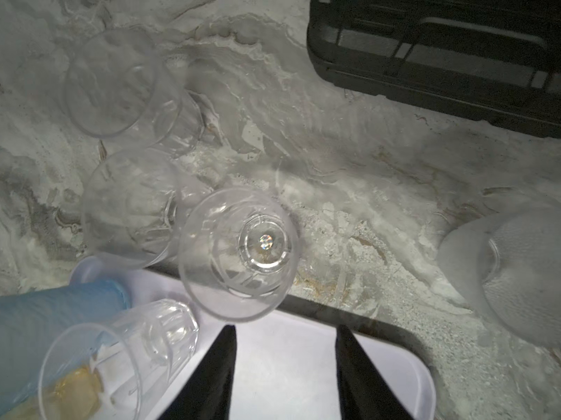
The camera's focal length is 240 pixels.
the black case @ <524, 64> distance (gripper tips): 22.1 centimeters
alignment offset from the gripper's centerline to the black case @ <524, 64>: 15.9 centimeters to the right, 9.6 centimeters up
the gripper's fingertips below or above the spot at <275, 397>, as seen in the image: above
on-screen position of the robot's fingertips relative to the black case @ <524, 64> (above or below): below
